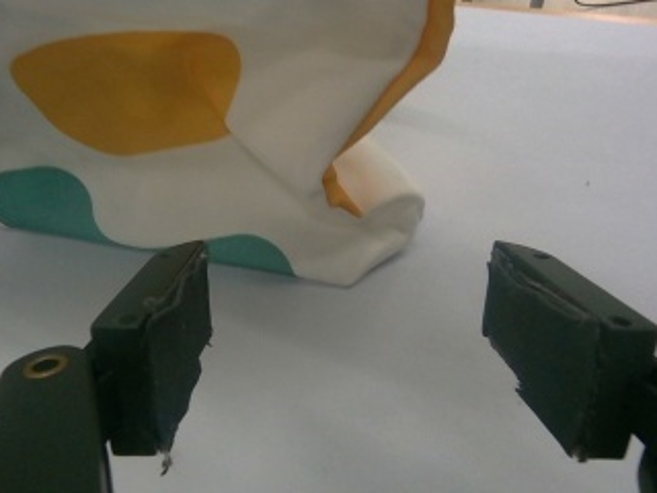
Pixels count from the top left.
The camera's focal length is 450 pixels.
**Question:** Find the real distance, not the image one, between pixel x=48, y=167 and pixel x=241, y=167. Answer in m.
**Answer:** 0.096 m.

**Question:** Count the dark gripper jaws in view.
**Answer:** two jaws

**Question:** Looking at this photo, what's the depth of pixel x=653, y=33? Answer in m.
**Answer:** 0.336 m.

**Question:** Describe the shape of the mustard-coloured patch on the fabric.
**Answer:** an irregular rounded blob

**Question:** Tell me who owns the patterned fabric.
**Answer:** I can't tell from the photo who owns the fabric.

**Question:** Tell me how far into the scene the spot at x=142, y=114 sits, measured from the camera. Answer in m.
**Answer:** 0.191 m.

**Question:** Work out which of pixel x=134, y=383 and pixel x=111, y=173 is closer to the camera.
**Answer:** Pixel x=134, y=383.

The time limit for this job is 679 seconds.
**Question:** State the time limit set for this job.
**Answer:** The time limit for this job is 679 seconds.

